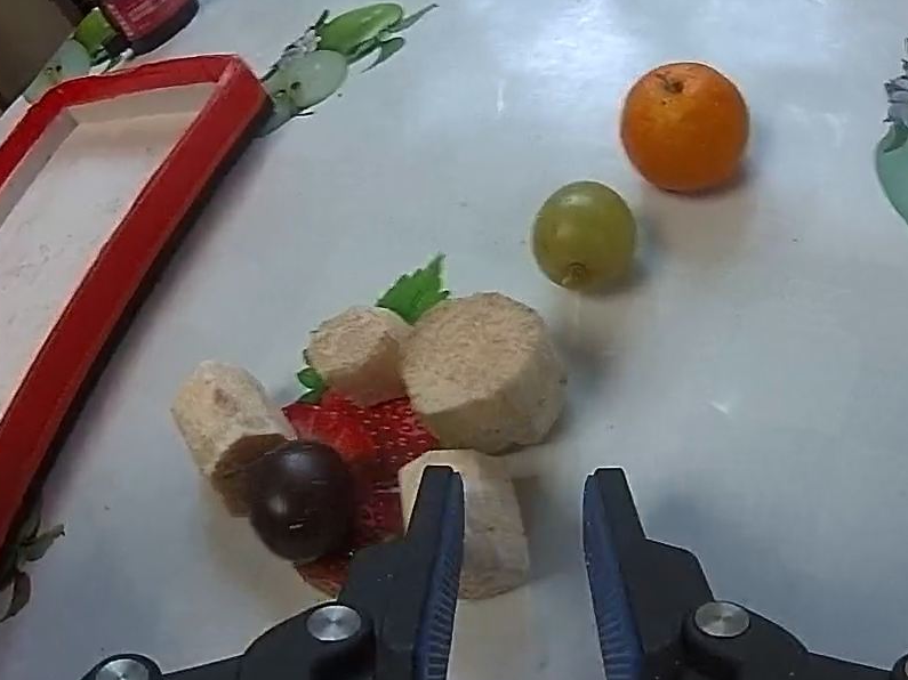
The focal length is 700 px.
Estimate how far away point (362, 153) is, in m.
0.245
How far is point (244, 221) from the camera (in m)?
0.247
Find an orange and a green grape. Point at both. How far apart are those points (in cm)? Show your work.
Orange: pixel (681, 111), depth ~ 16.9 cm
Green grape: pixel (580, 229), depth ~ 16.6 cm
Difference in the image plane ~ 4.1 cm
Depth difference = 16.9 - 16.6 = 0.3 cm
Total distance = sqrt(difference in the image plane**2 + depth difference**2) = sqrt(4.1**2 + 0.3**2) = 4.1 cm
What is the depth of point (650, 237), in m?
0.184
